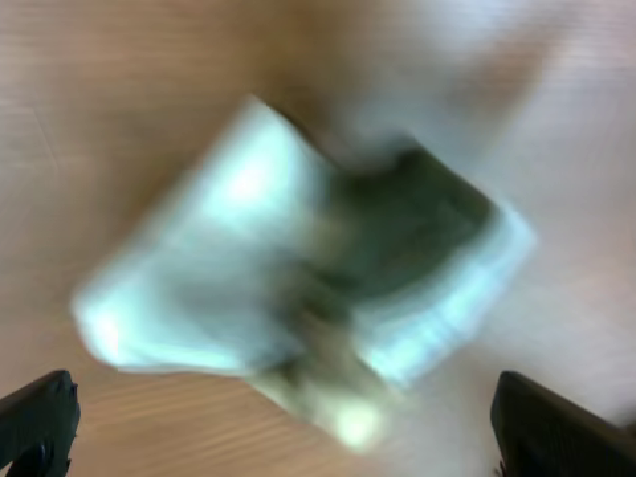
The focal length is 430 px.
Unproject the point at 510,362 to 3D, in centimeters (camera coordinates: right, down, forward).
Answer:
(14.0, 9.1, 32.3)

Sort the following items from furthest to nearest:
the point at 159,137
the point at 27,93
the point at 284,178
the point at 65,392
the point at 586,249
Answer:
the point at 586,249
the point at 284,178
the point at 159,137
the point at 27,93
the point at 65,392

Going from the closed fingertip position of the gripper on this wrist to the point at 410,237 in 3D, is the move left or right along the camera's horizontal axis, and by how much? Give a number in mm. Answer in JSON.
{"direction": "right", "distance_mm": 50}

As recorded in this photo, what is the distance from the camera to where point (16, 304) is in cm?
15.5

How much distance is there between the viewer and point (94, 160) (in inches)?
5.86

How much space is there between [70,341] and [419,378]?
0.207m

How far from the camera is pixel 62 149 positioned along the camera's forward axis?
0.143 meters

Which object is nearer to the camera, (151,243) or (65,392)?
(65,392)

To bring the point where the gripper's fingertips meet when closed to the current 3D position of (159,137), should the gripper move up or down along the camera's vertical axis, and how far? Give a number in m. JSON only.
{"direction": "up", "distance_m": 0.072}

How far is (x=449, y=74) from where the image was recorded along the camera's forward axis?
0.663 ft

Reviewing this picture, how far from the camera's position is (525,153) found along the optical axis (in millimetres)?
244

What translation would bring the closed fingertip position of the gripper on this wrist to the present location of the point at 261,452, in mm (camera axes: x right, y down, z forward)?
(-25, 90, 151)

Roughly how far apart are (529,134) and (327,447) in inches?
8.58

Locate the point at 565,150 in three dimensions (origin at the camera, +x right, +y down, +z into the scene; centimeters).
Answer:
(14.3, -5.1, 25.8)

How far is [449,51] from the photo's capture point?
197mm

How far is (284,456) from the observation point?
255 mm

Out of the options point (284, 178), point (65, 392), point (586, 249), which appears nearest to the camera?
point (65, 392)

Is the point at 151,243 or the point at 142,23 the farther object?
the point at 151,243

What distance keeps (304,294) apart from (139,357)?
0.081 metres

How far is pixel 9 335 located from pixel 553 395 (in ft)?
0.592

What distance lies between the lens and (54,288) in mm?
159

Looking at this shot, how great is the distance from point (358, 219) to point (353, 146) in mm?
36

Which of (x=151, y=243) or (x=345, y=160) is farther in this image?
(x=345, y=160)

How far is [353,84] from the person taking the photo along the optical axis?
182 mm

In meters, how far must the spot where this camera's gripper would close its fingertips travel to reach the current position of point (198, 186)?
0.101

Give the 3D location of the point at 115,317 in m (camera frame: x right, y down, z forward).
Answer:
(-0.085, 0.033, 0.174)

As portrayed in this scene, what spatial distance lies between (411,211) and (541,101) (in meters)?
0.097
